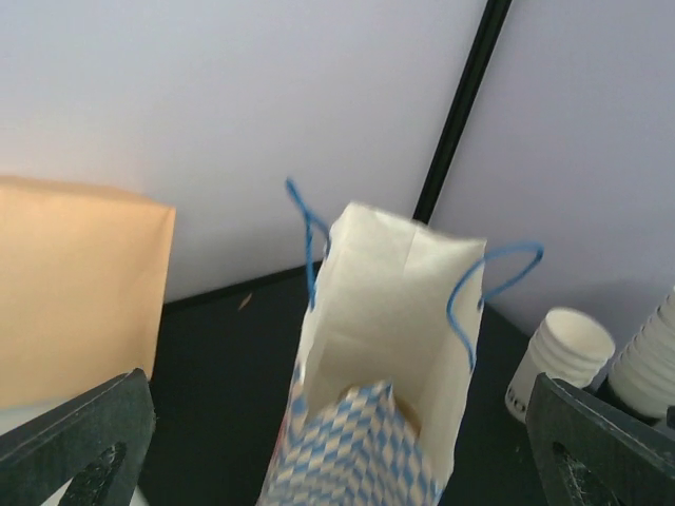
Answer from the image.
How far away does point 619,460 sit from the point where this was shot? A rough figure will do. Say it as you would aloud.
six centimetres

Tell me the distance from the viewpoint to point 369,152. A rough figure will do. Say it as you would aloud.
seventy-six centimetres

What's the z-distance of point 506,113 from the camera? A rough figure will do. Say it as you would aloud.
seventy-five centimetres

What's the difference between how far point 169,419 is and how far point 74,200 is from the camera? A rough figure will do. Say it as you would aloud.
ten centimetres

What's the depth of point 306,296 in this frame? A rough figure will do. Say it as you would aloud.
seventy-three centimetres

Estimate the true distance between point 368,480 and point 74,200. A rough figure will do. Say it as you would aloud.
thirty-seven centimetres

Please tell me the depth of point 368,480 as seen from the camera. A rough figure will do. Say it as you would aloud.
thirty centimetres

